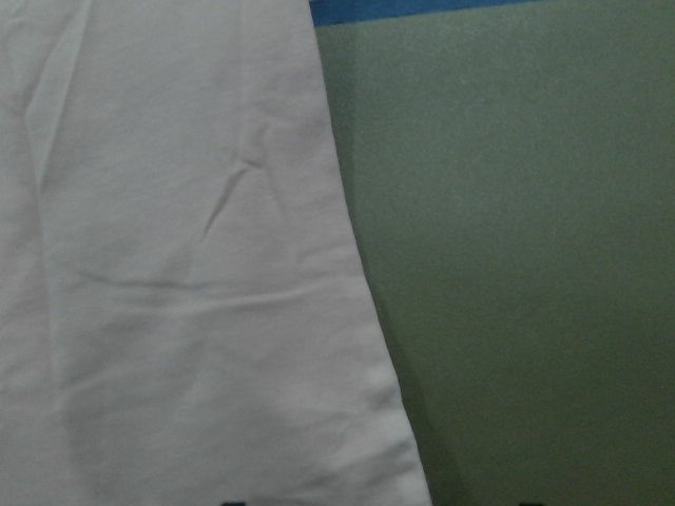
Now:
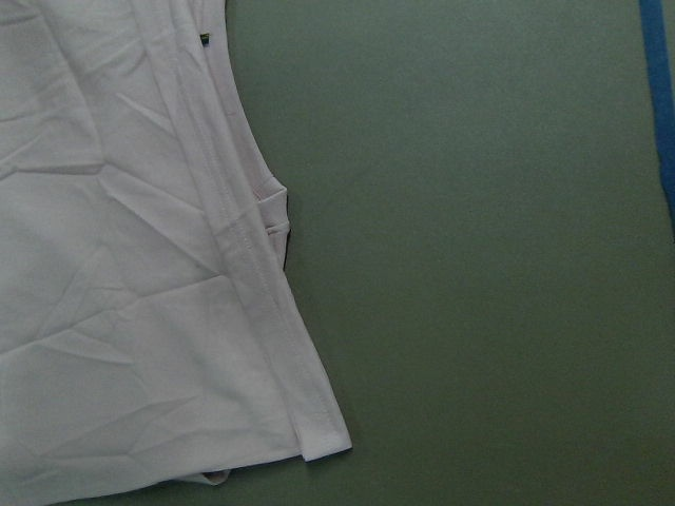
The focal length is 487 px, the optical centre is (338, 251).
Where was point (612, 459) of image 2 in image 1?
out of view
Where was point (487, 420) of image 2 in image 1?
out of view
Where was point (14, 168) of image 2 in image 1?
out of view
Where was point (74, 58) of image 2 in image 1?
out of view
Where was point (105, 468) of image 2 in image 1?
out of view
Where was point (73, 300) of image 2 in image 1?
out of view
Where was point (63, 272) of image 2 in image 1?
out of view
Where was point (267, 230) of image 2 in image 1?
out of view
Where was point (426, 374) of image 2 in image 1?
out of view
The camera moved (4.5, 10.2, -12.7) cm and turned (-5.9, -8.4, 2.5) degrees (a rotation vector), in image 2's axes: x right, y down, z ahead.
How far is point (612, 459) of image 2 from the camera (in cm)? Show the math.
Match in image 1: out of view, so can't triangulate
Depth by eye: about 24.4 cm
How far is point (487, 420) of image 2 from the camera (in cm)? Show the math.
Match in image 1: out of view, so can't triangulate
Depth by eye: about 25.9 cm
